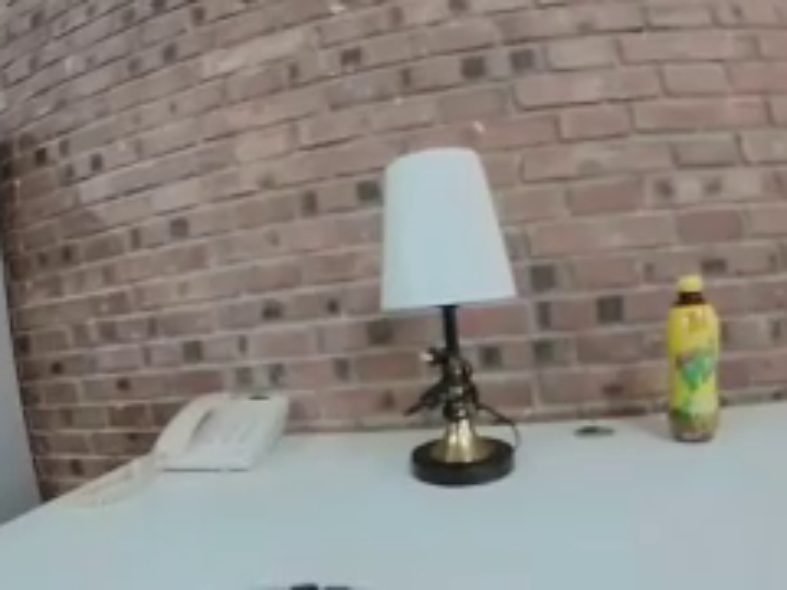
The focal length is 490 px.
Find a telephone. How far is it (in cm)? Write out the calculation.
Pixel: (224, 431)
Edges: (162, 432), (280, 432)
Size in the image = 280 - 162 = 118 px
True size ≈ 18.5 cm
Depth = focal length × true size / size in the image = 490 × 18.5 / 118 = 76.8 cm
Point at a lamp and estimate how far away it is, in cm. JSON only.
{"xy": [447, 263], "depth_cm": 51.5}
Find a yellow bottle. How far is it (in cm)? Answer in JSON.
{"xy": [696, 332], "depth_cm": 52.5}
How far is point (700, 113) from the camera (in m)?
0.640
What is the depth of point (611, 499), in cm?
45.6
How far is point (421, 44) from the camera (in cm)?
74.5
